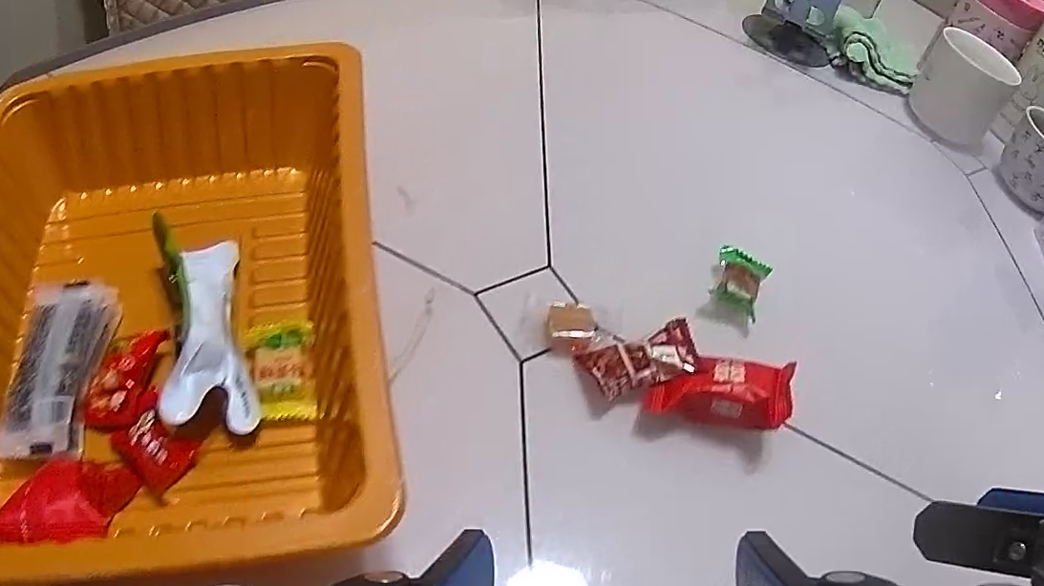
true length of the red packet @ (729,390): 6.3 centimeters
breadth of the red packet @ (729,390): 2.9 centimeters
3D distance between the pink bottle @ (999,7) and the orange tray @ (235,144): 65.2 centimeters
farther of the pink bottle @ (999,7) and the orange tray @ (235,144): The pink bottle
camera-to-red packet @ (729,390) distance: 31.0 centimeters
